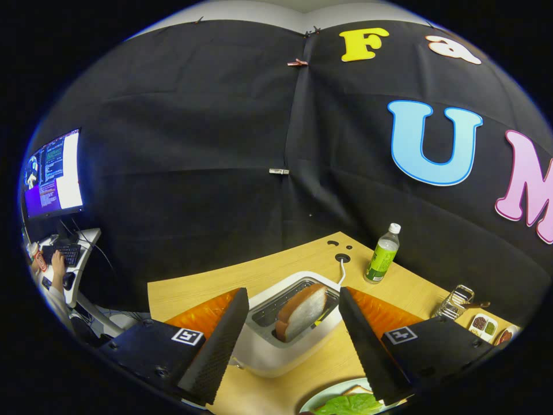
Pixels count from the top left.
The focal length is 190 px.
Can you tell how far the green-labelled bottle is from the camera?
16.3 inches.

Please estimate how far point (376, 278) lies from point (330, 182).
19.7 inches.

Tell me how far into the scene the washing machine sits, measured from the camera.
I'd need a view that shows the washing machine, and this one doesn't.

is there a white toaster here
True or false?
True.

